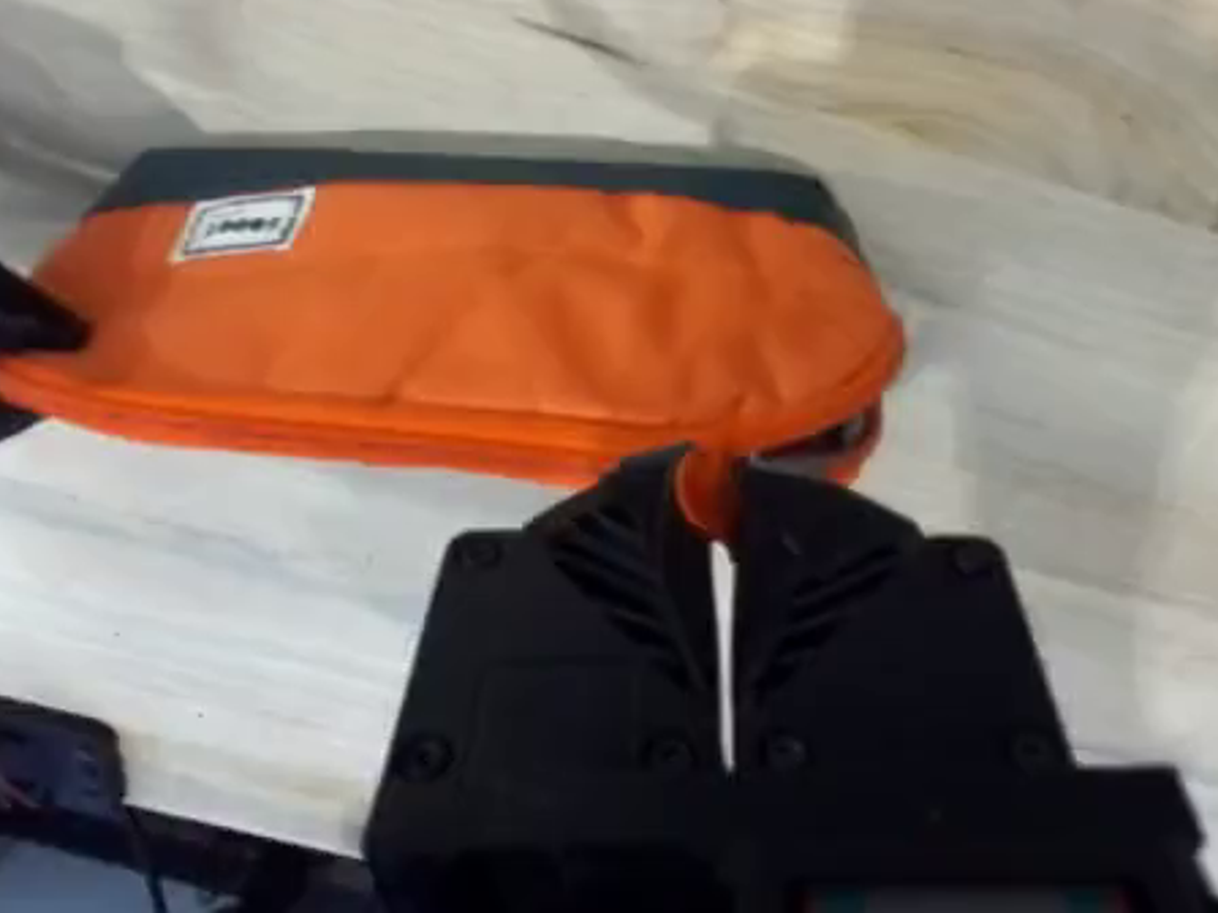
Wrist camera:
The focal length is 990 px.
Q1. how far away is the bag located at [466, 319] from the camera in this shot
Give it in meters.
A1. 0.235 meters

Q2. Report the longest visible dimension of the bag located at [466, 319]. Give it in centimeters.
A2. 22.7 centimeters

